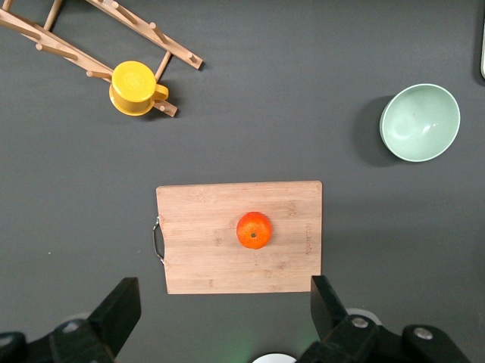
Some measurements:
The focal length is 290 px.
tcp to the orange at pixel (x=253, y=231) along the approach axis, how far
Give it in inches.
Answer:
14.6 in more.
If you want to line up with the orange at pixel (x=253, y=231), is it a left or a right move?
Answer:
The answer is right.
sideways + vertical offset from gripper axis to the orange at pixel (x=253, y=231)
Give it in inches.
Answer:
Move 1.0 in right and 2.2 in down.
